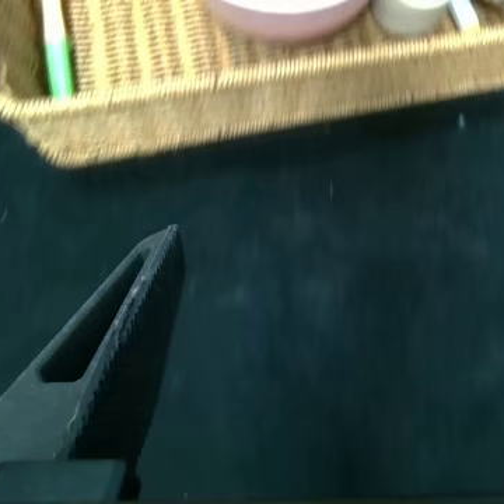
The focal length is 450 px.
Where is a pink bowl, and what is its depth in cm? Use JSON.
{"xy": [270, 20], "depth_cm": 26.8}
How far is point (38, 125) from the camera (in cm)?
25.9
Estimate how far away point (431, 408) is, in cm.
29.1
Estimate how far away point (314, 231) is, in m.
0.31
